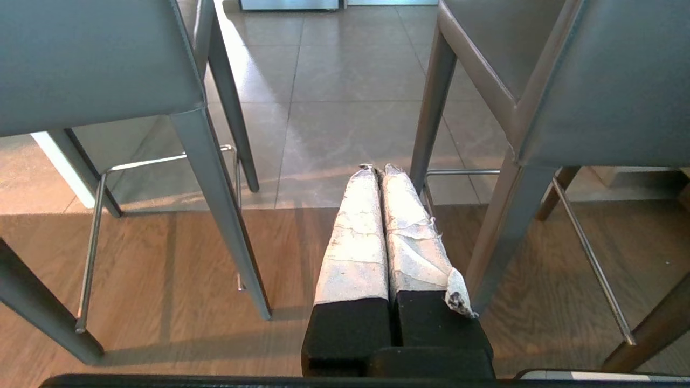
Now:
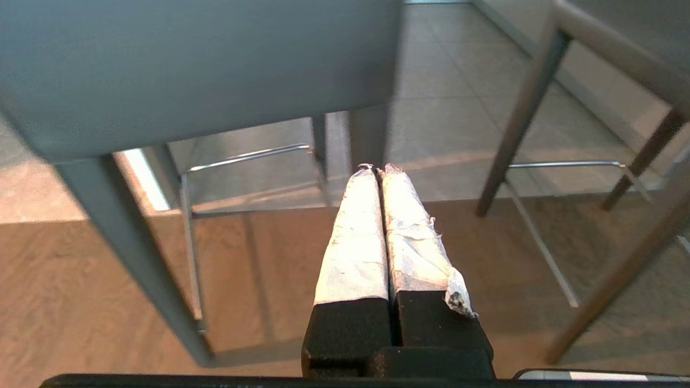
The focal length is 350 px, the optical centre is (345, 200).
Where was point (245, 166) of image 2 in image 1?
[184, 166]
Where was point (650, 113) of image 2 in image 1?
hidden
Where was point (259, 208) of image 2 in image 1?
[187, 209]
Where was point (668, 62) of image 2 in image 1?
[493, 71]
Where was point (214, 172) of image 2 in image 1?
[152, 171]
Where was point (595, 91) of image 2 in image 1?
hidden
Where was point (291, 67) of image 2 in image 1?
[62, 73]
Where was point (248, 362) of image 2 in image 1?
[138, 362]
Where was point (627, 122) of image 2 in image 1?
hidden
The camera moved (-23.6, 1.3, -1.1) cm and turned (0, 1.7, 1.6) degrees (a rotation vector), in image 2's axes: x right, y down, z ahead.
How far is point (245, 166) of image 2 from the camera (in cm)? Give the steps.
Match in image 1: (184, 166)
Lens distortion: small
Without the rotation = (184, 166) rotated by (0, -1.7, -1.6) degrees = (170, 170)
Disparity in x = 170 - 245 = -75 px
Pixels from centre = 170 - 345 = -175 px
Depth = (focal length * move right - pixels from centre * move ahead) / disparity = (350 * (-23.6) - (-175) * (-1.1)) / (-75) = (-8260 - 192.5) / (-75) = -8452.5 / (-75) = 112.7 cm
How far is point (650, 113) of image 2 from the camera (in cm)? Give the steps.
Match in image 1: hidden, so can't triangulate
Estimated depth ≈ 107.4 cm
